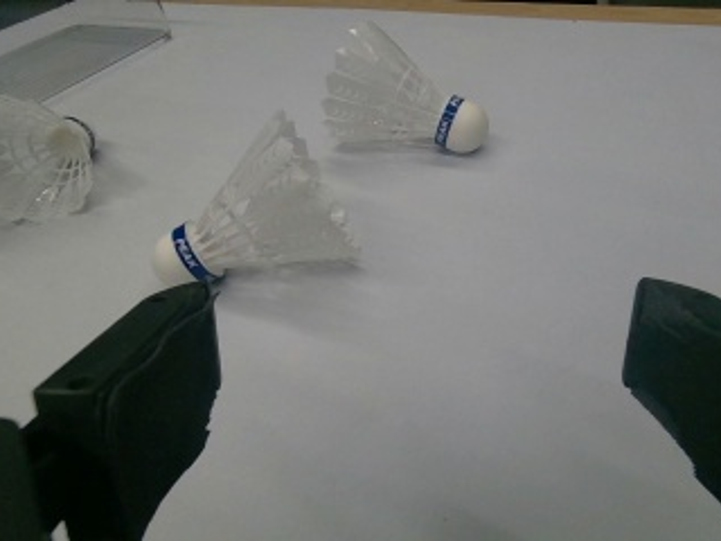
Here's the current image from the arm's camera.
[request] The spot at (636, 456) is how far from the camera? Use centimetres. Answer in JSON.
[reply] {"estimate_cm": 13.3}
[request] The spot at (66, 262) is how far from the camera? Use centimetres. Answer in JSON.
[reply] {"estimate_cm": 23.5}
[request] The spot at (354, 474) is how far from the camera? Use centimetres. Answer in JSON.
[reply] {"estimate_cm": 14.2}
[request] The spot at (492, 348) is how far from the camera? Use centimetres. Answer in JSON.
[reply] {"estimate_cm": 16.6}
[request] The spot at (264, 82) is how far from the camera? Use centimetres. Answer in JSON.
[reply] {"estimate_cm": 35.7}
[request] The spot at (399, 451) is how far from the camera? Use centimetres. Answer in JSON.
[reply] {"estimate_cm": 14.5}
